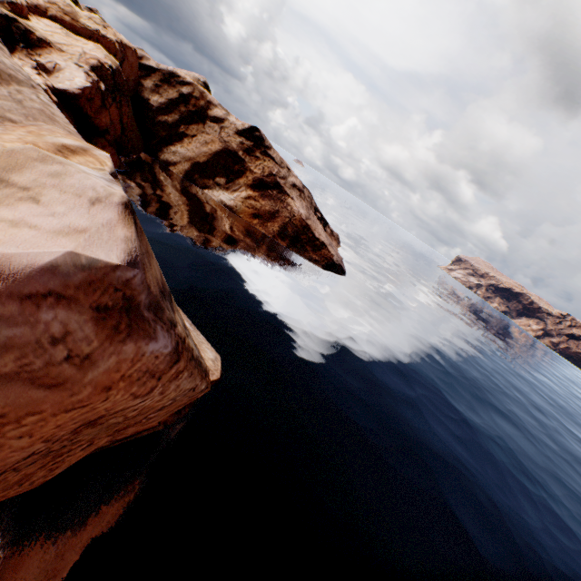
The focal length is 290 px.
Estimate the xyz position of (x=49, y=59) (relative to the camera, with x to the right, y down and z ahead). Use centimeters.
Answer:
(-1840, -1763, 2217)

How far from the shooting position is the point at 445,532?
1345cm

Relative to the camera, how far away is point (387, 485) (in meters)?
13.9

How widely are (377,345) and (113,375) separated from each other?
25.0 m

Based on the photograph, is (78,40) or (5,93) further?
(78,40)

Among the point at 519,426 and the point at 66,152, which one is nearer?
the point at 66,152

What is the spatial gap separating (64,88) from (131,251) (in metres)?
27.2

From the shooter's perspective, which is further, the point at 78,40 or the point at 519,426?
the point at 519,426

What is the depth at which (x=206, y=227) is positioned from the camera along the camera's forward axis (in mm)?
27484

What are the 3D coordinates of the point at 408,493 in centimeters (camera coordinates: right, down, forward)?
(578, 990, 1418)

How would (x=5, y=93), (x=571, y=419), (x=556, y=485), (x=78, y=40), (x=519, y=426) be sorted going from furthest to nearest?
(x=571, y=419), (x=519, y=426), (x=78, y=40), (x=556, y=485), (x=5, y=93)

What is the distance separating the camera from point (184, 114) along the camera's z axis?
1441 inches

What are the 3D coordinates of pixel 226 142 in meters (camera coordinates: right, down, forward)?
(-7.93, -18.28, 36.00)

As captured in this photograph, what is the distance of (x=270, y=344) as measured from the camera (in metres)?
17.9

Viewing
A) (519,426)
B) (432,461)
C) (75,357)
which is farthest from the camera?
(519,426)

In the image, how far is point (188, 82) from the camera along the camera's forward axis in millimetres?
36406

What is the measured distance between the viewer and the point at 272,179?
36594 millimetres

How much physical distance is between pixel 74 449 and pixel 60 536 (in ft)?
12.1

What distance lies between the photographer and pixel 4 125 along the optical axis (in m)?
7.03

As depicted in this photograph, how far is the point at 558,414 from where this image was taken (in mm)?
42031

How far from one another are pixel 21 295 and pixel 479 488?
23.5 m

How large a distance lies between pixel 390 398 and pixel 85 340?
20.5 metres

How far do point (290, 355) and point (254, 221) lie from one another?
2225 cm
